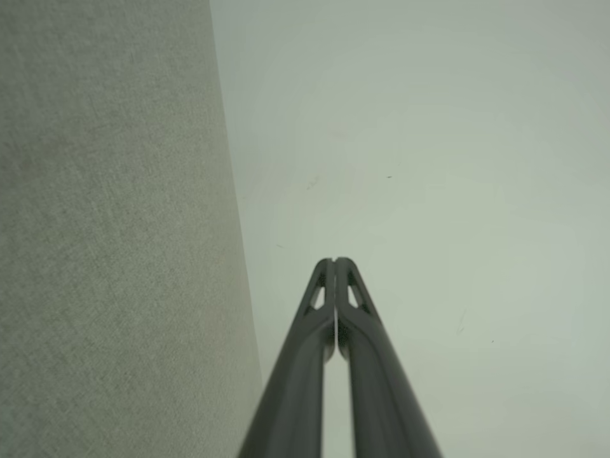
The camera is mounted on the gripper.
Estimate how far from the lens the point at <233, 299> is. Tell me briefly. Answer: In camera coordinates, the point at <233, 299> has a depth of 36 centimeters.
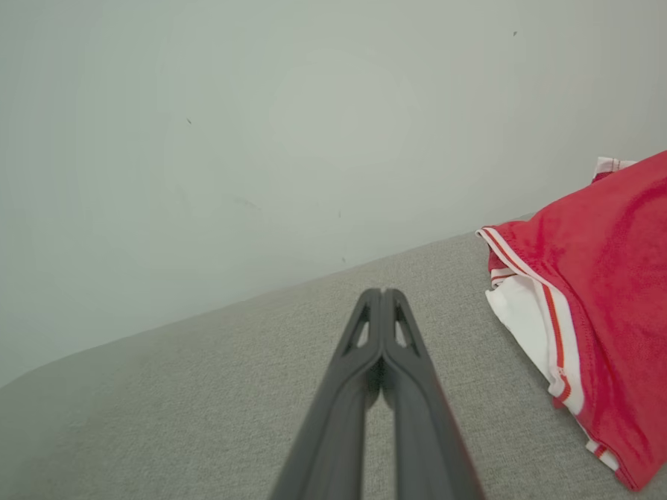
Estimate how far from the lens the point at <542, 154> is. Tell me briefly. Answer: In camera coordinates, the point at <542, 154> has a depth of 64 centimeters.
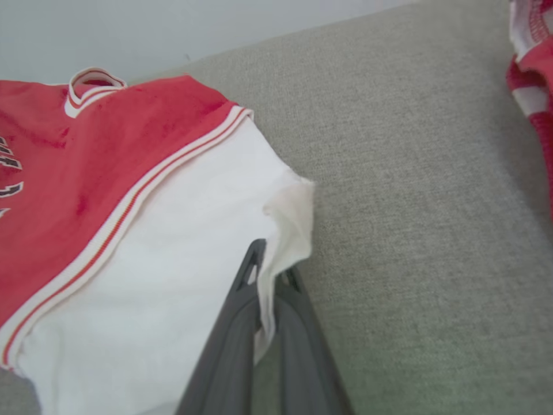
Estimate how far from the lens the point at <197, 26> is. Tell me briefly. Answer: In camera coordinates, the point at <197, 26> has a depth of 49 centimeters.
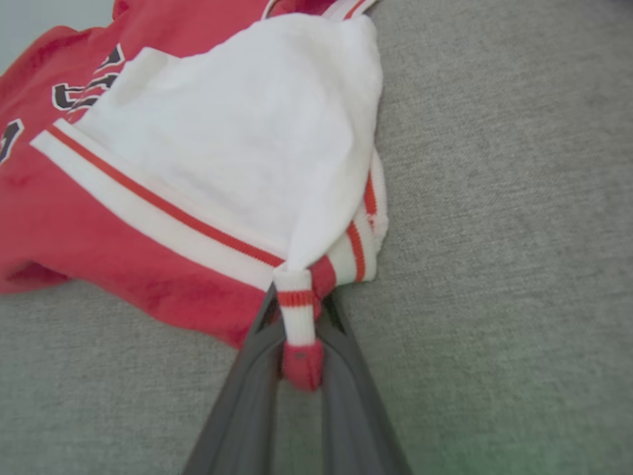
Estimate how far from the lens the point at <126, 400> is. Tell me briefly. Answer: In camera coordinates, the point at <126, 400> has a depth of 11 centimeters.
